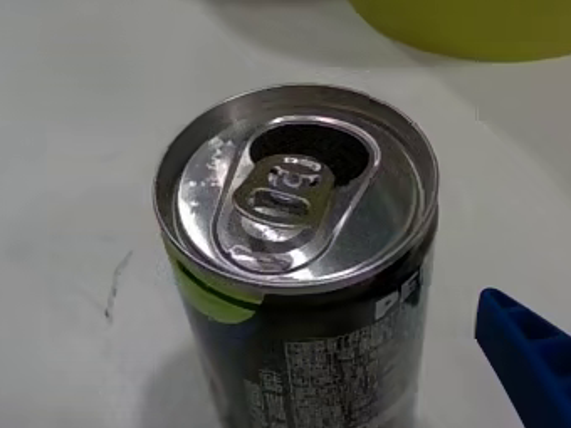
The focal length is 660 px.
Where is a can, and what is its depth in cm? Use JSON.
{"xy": [299, 307], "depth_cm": 10.7}
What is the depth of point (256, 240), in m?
0.114
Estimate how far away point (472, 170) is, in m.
0.255
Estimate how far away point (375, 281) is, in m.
0.108
